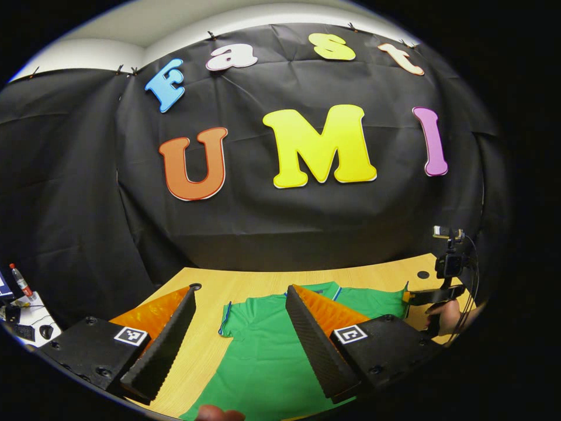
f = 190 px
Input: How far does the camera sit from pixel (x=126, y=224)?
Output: 60.9 centimeters
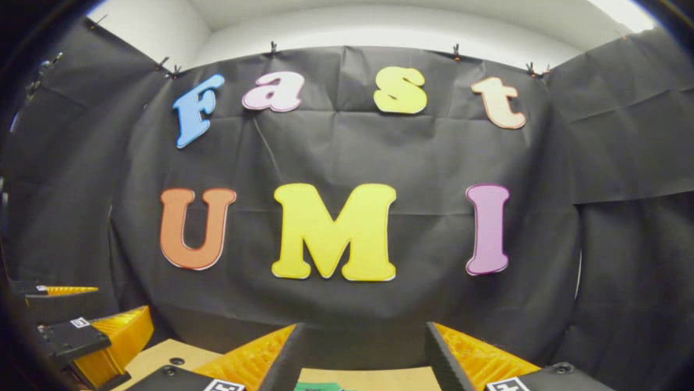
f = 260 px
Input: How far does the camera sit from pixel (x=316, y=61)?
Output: 94.4 centimeters
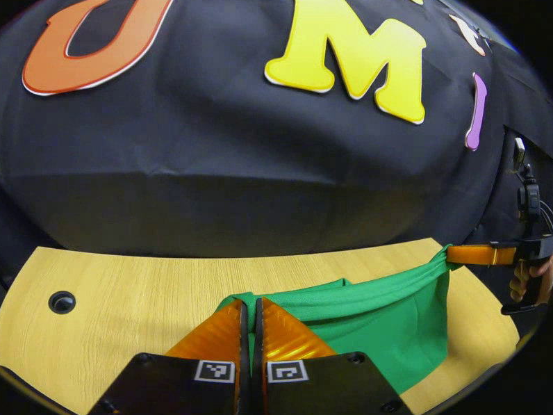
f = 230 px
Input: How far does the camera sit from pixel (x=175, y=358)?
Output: 5.9 centimeters
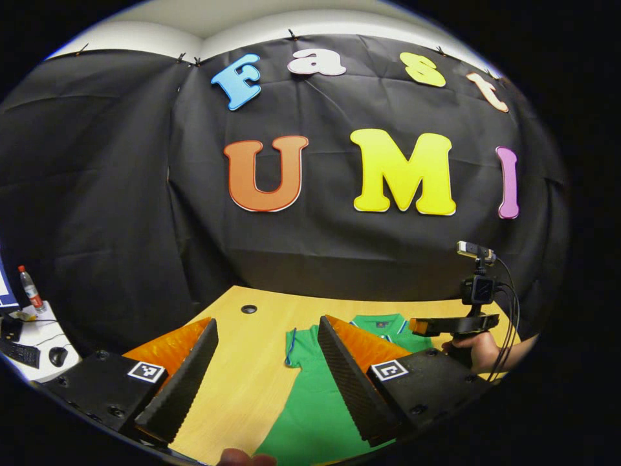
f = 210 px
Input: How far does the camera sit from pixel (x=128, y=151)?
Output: 45.2 centimeters
